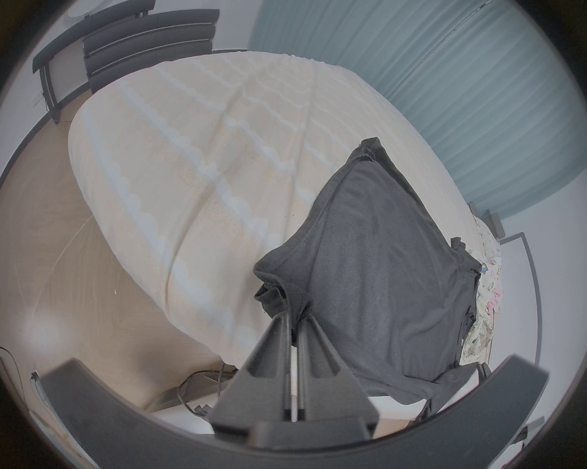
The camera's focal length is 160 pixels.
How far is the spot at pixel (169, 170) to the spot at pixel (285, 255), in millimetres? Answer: 140 millimetres
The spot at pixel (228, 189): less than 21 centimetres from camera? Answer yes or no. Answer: yes
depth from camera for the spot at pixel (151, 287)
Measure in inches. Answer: 4.2 inches
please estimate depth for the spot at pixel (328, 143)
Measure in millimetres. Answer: 238 millimetres
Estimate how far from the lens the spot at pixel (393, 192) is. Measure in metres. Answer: 0.252 metres
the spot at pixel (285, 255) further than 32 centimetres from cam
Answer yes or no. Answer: no
